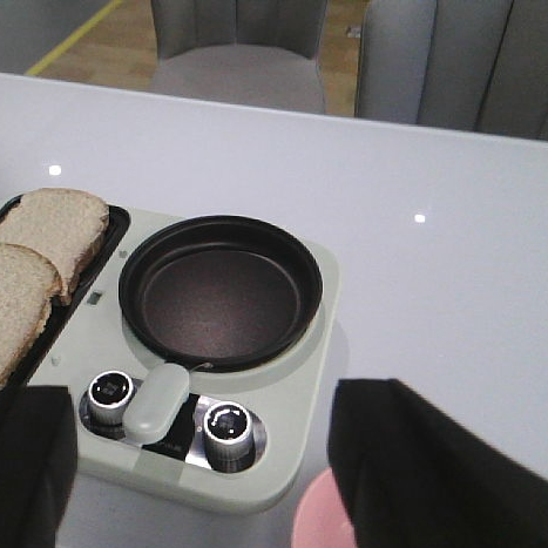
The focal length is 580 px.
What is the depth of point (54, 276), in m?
0.47
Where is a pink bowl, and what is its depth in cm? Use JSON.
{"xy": [324, 530], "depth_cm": 36.1}
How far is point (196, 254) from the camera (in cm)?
52.3
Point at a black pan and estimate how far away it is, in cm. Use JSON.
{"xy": [220, 290], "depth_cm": 49.0}
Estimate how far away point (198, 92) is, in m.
1.51
